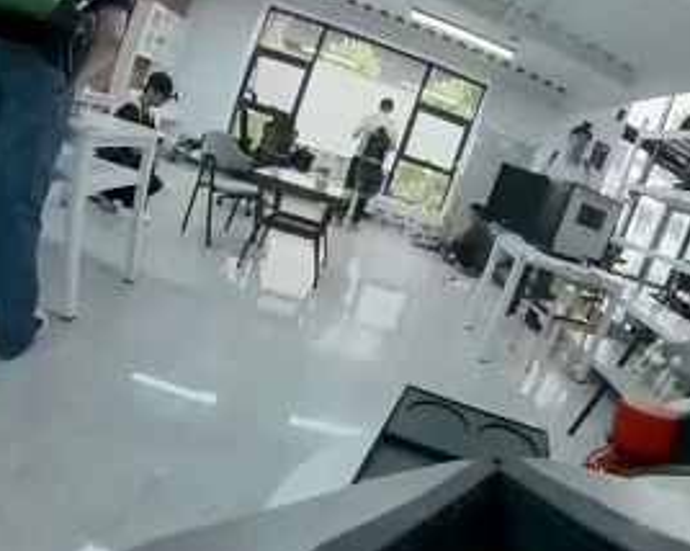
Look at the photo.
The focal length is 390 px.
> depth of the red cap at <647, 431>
Roughly 12.4 cm.
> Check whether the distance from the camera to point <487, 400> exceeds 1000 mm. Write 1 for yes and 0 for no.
1
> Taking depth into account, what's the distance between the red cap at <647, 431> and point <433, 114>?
Estimated: 490.9 cm.
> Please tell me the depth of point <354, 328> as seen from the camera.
Close to 249.2 cm.
